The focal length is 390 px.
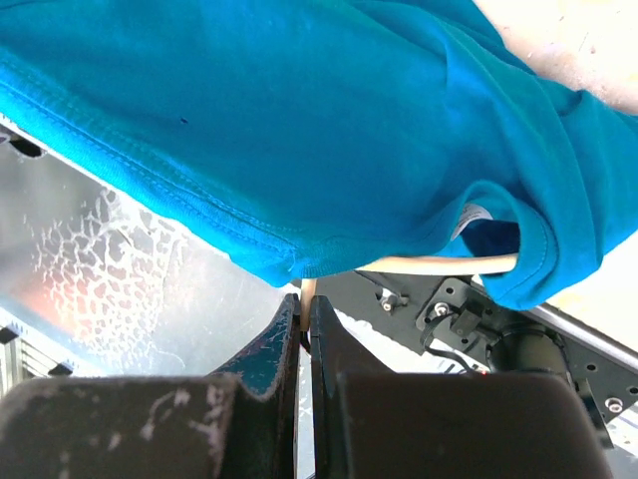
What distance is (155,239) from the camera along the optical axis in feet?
1.53

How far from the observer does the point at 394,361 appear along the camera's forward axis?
427mm

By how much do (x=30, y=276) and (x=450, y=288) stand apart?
60.2cm

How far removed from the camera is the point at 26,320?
64.2 centimetres

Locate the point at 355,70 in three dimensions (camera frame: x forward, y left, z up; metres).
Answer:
(0.255, -0.024, 0.113)

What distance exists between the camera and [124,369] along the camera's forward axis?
601 millimetres

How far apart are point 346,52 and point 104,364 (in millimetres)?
601

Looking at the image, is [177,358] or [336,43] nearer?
[336,43]

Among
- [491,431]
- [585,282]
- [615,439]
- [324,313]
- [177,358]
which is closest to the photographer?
[491,431]

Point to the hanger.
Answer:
[439, 262]

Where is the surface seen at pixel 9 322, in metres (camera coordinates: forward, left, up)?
(0.664, 0.533, -0.137)

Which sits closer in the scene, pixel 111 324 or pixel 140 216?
pixel 140 216

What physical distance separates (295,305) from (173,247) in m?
0.38

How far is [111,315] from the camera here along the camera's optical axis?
557 mm

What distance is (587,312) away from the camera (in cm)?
34.0

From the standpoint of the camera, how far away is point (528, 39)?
0.27m

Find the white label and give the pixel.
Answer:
[467,218]

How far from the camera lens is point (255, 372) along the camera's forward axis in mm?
76

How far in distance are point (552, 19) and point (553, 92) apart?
2.01 inches
